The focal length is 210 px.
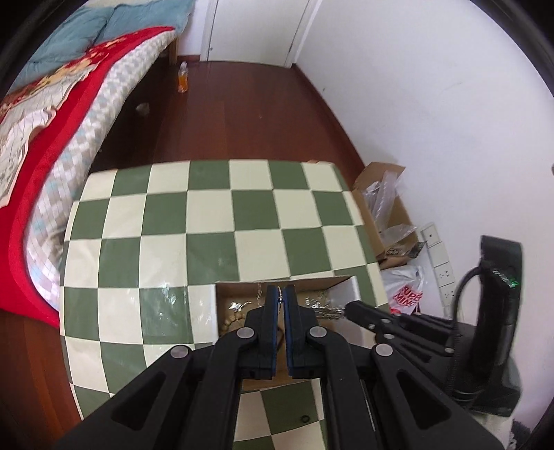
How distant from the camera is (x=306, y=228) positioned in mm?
362

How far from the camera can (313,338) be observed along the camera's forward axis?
0.074 metres

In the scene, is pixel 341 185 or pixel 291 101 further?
pixel 291 101

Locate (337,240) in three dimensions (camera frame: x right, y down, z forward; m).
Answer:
(0.104, 0.011, 0.370)

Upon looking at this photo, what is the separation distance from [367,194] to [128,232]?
92.6 cm

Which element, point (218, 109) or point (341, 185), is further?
point (218, 109)

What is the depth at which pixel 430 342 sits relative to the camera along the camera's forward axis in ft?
0.361

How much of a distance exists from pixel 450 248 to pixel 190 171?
91.0cm

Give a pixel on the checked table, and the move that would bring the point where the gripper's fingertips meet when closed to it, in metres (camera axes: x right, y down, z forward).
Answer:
[207, 225], offset (-0.109, -0.049, 0.186)

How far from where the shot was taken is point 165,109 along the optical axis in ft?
3.347

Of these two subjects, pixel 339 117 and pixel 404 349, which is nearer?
pixel 404 349

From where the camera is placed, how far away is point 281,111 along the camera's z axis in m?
1.272

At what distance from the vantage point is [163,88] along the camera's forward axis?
1116 mm

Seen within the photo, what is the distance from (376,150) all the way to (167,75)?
5.622 feet

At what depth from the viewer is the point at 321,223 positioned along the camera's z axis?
1.235 ft

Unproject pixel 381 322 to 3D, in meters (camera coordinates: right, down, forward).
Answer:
(0.086, 0.073, 0.152)

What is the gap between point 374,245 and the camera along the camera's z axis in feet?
2.449

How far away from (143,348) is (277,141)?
3.751 ft
